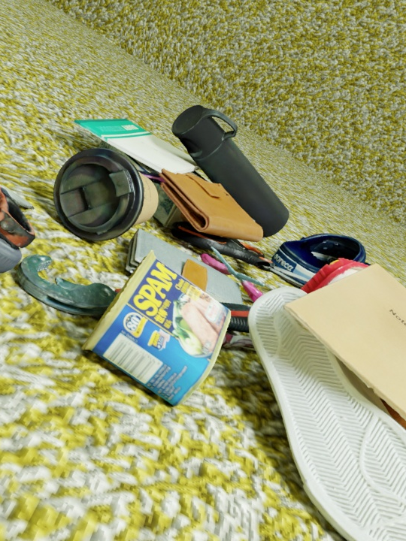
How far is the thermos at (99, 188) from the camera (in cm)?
73.4
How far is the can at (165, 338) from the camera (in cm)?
52.3
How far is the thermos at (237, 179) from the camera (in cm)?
106.7
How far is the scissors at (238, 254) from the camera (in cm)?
88.6
